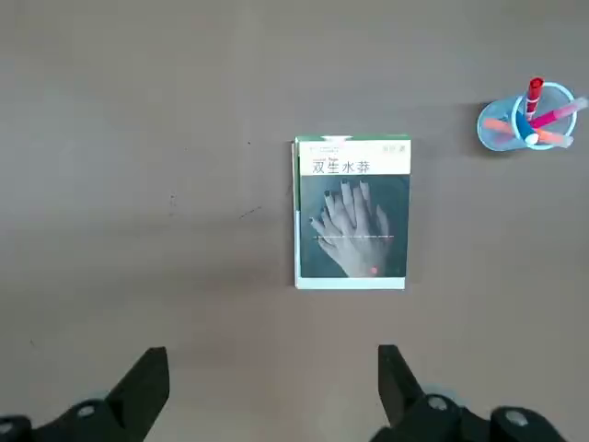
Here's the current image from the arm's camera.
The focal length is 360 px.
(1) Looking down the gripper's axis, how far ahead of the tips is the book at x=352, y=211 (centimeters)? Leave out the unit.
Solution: 39.7
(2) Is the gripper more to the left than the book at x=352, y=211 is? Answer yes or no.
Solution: yes
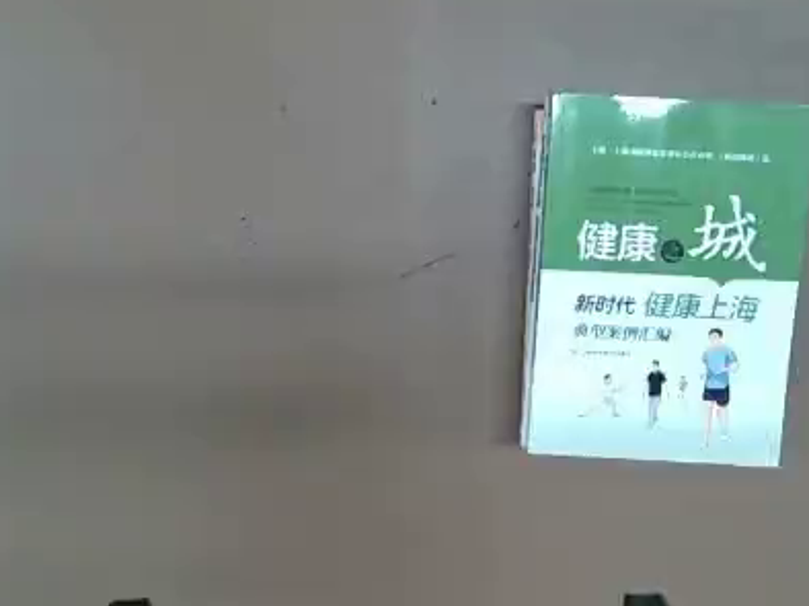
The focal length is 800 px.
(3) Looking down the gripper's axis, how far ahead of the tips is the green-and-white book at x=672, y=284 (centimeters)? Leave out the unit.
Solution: 37.6
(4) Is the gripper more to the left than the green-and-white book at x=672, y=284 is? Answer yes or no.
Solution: yes
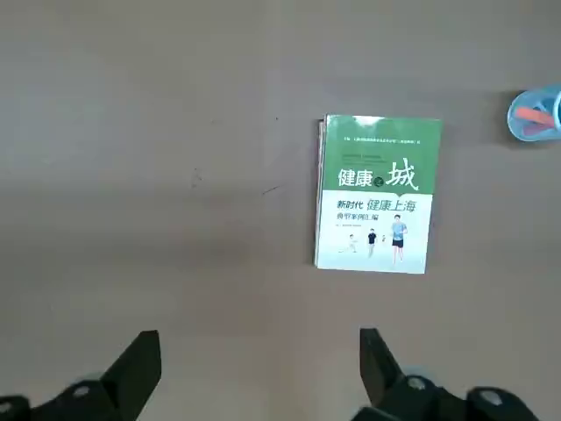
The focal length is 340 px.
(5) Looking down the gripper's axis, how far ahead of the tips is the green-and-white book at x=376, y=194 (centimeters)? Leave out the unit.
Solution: 37.6
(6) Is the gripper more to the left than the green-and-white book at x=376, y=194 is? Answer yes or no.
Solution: yes
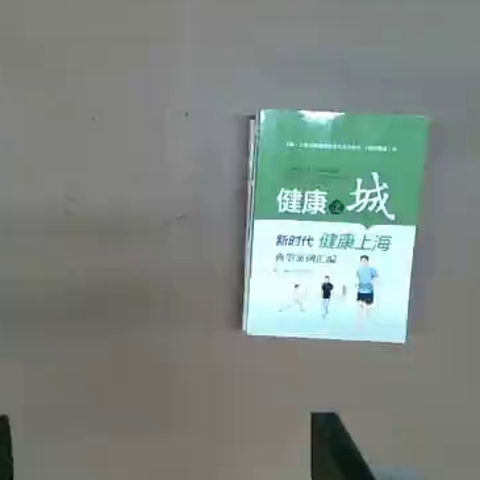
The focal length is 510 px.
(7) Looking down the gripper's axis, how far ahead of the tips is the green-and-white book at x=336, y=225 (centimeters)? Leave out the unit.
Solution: 38.6
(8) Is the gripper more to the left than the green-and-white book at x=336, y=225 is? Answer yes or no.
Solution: yes
